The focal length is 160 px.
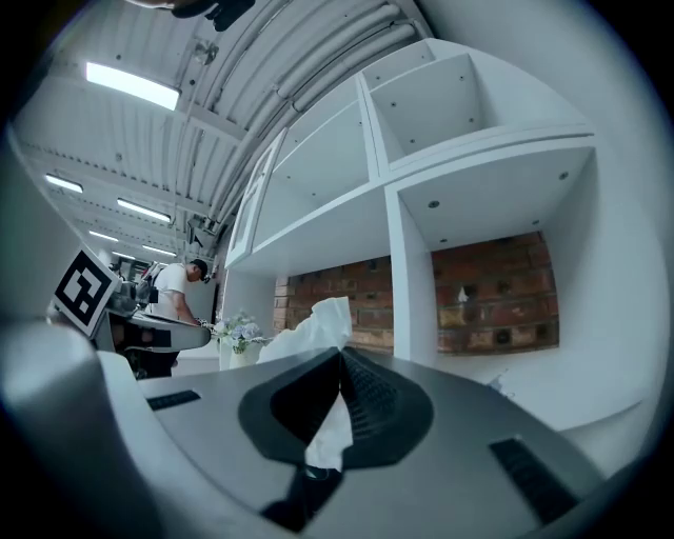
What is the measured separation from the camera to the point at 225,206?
1.898 meters

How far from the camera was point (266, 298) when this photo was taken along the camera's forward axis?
70.2 cm

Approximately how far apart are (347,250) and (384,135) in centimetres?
25.0

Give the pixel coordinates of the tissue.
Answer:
[315,328]

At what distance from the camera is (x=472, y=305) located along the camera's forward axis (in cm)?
30.3

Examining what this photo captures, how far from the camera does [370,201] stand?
207mm

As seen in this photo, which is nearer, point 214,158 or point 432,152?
point 432,152

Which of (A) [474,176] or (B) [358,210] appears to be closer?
(A) [474,176]

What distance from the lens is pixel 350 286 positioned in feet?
1.784

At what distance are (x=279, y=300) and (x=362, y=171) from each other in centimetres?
72.8

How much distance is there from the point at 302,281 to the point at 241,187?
1.722m

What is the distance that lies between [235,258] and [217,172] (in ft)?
7.520

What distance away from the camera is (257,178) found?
0.618m

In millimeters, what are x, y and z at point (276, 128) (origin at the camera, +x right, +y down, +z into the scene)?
(-515, -1156, 994)

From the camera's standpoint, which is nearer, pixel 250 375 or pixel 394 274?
pixel 250 375

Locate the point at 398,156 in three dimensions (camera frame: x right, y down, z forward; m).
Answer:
(0.110, -0.213, 0.249)

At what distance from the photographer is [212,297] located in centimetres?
197.1

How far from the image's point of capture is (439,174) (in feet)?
0.435
